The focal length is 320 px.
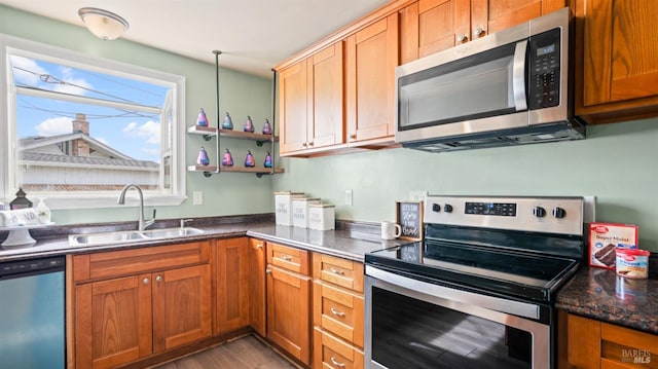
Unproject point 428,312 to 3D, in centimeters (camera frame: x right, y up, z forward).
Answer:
(42, -54, 133)

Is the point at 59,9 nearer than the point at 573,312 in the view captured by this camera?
No

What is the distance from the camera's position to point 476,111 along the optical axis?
1429 mm

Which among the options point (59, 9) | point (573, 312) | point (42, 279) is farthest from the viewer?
point (59, 9)

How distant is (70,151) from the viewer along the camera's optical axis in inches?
94.2

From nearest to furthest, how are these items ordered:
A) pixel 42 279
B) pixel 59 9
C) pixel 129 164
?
pixel 42 279, pixel 59 9, pixel 129 164

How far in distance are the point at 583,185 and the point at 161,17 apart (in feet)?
8.68

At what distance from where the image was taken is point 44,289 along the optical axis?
173cm

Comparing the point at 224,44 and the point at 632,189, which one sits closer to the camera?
the point at 632,189

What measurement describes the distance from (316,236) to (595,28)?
1.78m

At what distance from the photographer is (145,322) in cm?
207

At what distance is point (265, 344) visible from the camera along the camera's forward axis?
2414 mm

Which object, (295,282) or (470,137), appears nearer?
(470,137)

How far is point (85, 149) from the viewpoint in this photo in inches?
96.7

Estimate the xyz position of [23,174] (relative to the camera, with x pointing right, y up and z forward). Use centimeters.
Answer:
(-210, 7, 219)

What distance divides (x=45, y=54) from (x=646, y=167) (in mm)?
3482

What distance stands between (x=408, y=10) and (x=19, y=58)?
2.60m

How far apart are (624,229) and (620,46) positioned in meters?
0.71

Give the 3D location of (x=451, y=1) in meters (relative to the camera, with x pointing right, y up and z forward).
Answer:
(0.61, 0.91, 1.59)

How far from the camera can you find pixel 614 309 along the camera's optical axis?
0.91 meters

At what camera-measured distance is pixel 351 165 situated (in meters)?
2.54

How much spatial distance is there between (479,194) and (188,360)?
222cm

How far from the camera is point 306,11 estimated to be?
6.79ft
